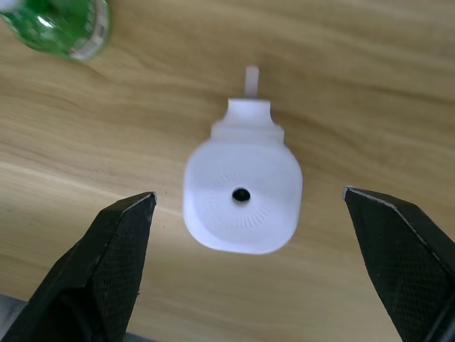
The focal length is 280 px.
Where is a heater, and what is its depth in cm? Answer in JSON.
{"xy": [242, 206], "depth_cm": 12.0}
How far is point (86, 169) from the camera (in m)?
0.175
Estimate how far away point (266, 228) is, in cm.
12.0
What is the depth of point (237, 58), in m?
0.149
